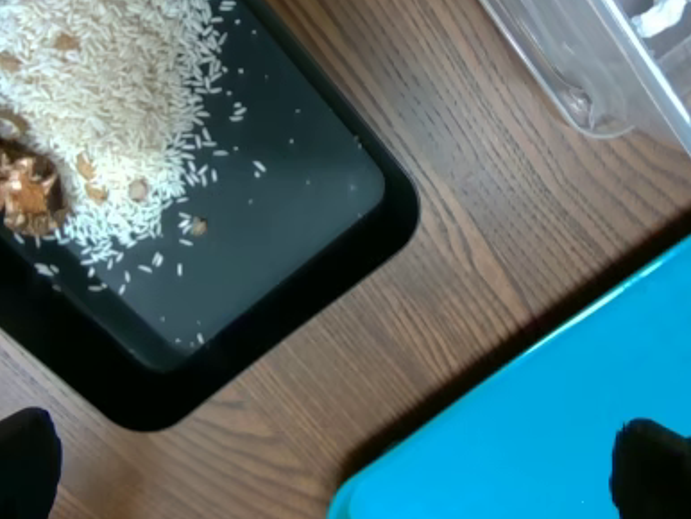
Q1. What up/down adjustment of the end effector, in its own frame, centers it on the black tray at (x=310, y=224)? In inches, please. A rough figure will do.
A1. 2 inches down

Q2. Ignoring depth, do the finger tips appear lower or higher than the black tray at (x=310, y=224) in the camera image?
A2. Lower

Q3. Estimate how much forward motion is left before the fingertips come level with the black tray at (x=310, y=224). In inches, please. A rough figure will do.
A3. 8 inches

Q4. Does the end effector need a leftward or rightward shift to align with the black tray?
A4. Left

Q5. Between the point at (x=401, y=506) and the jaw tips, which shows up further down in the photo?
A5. The point at (x=401, y=506)

